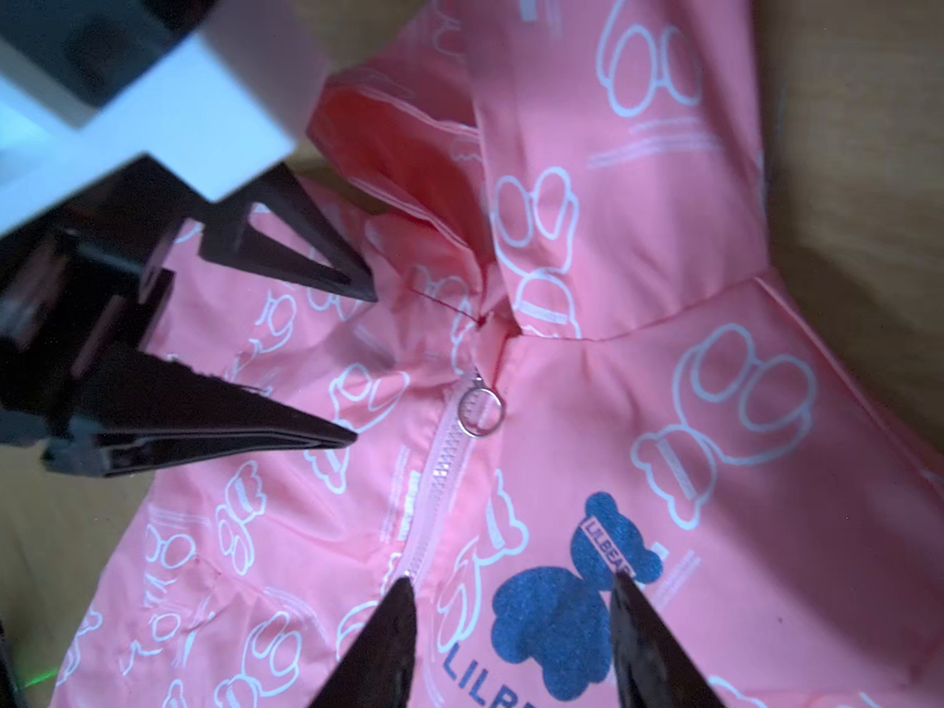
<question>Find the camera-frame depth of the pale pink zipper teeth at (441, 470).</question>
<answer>The pale pink zipper teeth at (441, 470) sits about 7.2 inches away.</answer>
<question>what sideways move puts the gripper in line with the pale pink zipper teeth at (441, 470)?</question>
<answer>1.0 inches to the left.</answer>
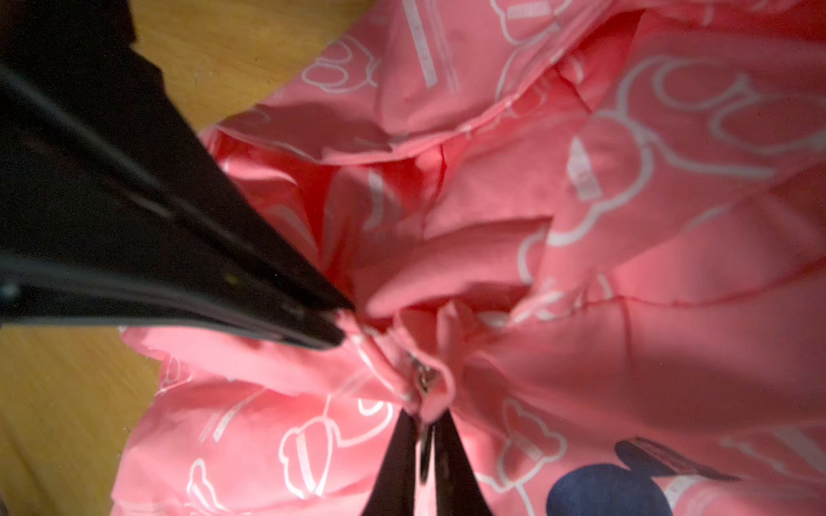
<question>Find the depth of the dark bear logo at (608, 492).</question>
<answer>The dark bear logo at (608, 492) sits about 4.1 inches away.</answer>
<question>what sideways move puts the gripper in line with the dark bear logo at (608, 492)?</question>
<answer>2.8 inches to the right.</answer>
